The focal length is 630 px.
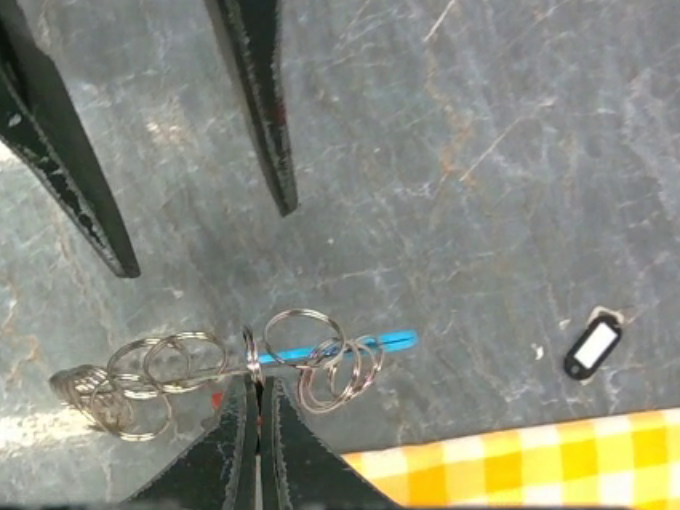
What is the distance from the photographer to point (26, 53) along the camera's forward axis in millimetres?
132

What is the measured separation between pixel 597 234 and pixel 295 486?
0.39 metres

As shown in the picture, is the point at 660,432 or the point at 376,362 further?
the point at 660,432

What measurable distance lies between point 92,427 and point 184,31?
0.24m

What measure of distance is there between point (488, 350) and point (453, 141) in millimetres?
134

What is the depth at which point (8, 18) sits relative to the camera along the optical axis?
12.9cm

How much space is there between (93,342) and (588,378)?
312 mm

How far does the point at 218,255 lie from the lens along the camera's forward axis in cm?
36.3

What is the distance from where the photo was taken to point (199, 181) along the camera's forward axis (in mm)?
363

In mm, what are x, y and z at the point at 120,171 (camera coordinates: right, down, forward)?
(-126, -48, 351)

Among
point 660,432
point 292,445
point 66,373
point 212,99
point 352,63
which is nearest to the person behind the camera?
point 292,445

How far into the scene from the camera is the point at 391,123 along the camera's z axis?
0.40 meters

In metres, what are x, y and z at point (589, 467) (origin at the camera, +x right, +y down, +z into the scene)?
(0.161, 0.138, 0.413)

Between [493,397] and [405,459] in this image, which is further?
[493,397]

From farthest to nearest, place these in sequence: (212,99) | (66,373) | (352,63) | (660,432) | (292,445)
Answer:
(660,432) > (352,63) > (212,99) > (66,373) > (292,445)

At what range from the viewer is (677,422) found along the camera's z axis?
16.99 inches

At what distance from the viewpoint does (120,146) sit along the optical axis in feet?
1.16

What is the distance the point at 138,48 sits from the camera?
35.8 cm

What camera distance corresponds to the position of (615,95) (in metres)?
0.44

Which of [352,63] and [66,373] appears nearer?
[66,373]

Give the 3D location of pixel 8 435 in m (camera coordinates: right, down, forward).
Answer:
(-0.186, 0.101, 0.326)

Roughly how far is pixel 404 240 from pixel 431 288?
35mm
